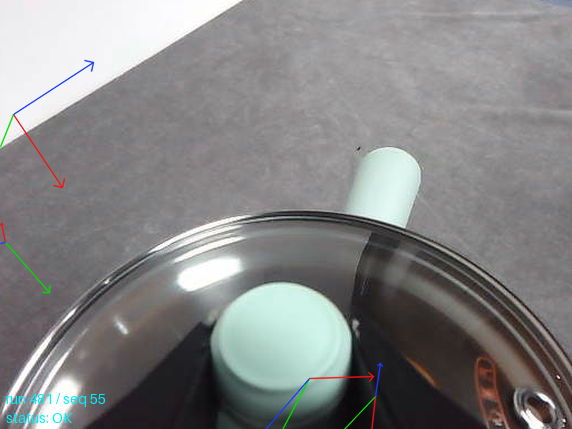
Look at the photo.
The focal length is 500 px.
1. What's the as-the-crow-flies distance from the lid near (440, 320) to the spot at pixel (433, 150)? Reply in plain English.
In the real scene, the lid near (440, 320) and the spot at pixel (433, 150) are separated by 29.9 cm, point to point.
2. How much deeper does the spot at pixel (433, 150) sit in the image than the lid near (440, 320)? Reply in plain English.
Relative to the lid near (440, 320), the spot at pixel (433, 150) is further back by 27.5 cm.
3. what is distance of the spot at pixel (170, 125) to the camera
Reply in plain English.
The spot at pixel (170, 125) sits 48.4 cm from the camera.
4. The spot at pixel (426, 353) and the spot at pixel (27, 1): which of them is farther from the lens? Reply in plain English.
Between the spot at pixel (426, 353) and the spot at pixel (27, 1), the greater distance from the camera belongs to the spot at pixel (27, 1).
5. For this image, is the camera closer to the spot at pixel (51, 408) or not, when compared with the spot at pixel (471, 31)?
Yes.
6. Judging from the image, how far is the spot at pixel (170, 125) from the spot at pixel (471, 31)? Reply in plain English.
Straight-line distance, the spot at pixel (170, 125) to the spot at pixel (471, 31): 36.3 cm.
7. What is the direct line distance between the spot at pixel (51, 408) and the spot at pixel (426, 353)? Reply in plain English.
The real-world distance between the spot at pixel (51, 408) and the spot at pixel (426, 353) is approximately 11.5 cm.
